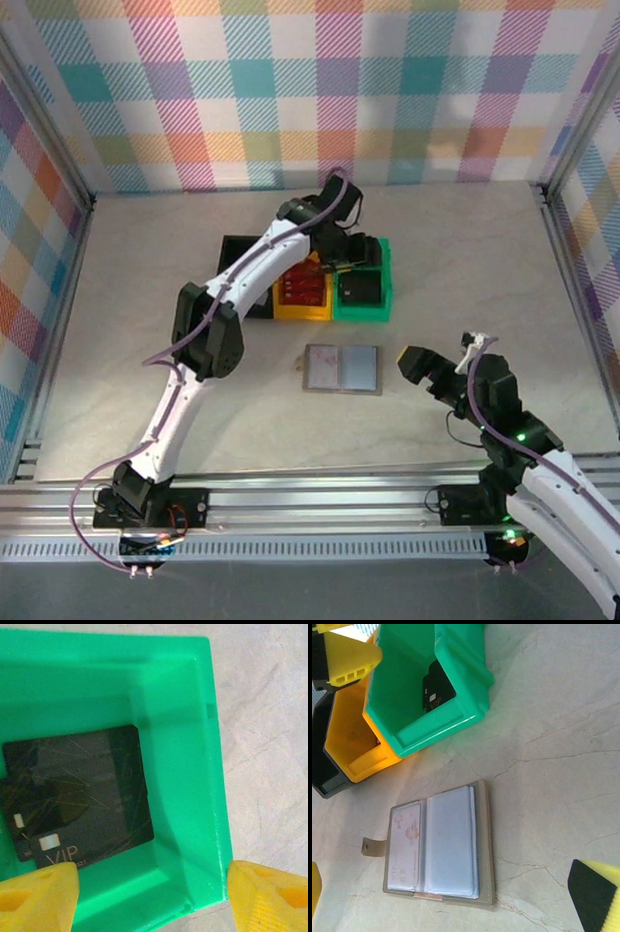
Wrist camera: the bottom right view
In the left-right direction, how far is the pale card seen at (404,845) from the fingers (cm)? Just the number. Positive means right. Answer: -4.3
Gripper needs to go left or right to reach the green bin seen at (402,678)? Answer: left
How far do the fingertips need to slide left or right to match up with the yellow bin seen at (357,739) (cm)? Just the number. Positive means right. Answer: -13.0
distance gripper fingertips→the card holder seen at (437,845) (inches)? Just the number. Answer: 6.1
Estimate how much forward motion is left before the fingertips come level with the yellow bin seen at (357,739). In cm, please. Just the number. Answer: 30.2
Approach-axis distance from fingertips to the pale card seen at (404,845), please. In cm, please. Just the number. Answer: 15.4
